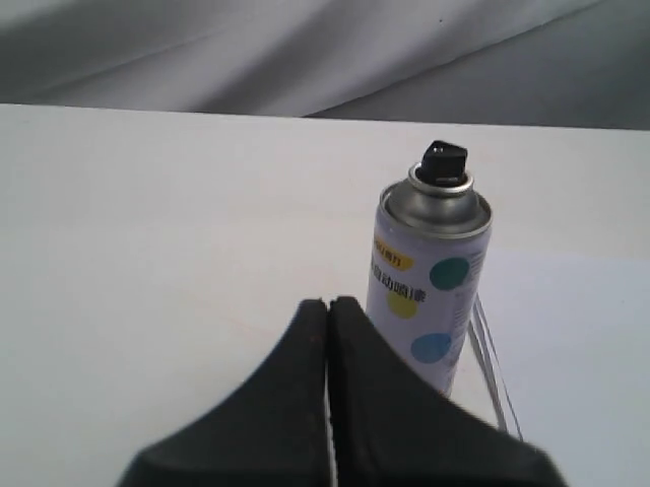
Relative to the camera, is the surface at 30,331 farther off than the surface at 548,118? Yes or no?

no

